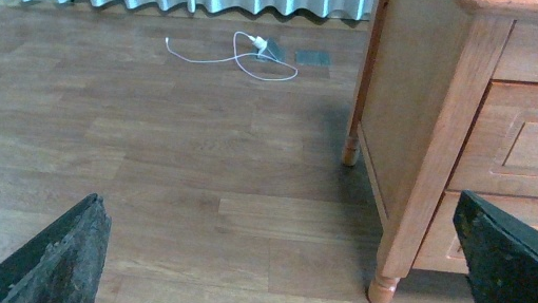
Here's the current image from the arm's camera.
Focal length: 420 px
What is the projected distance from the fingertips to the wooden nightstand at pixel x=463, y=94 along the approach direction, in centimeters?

31.8 centimeters

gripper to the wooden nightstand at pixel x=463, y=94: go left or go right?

Right

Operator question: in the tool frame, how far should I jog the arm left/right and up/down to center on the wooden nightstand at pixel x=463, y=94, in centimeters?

Right 23.1 centimeters, down 11.9 centimeters

